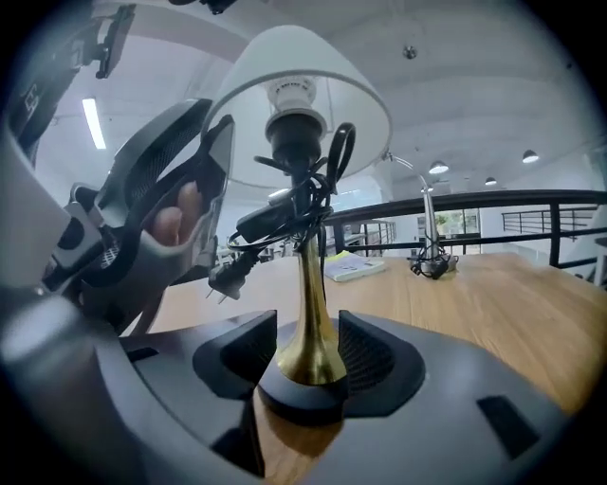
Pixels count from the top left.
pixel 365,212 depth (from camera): 793 millimeters
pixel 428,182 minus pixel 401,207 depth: 3596 millimeters
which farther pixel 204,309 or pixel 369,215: pixel 369,215
